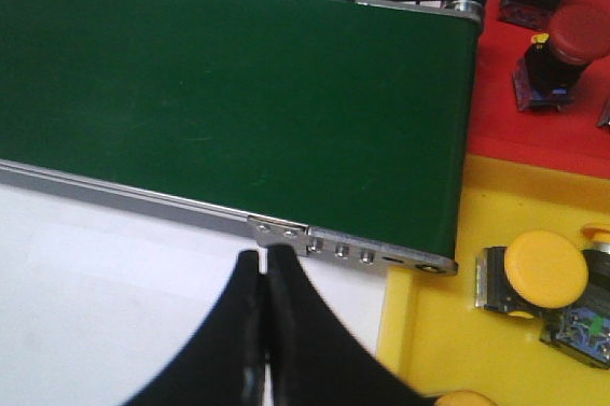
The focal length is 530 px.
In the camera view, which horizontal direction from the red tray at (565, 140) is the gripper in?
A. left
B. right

A

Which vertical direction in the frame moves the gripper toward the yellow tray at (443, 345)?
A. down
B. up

A

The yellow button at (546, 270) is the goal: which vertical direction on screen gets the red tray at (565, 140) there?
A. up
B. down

B

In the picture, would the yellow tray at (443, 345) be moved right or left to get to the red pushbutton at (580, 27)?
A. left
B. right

B

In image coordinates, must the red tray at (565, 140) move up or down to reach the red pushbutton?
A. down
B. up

B

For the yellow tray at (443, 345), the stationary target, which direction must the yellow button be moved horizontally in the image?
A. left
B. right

A

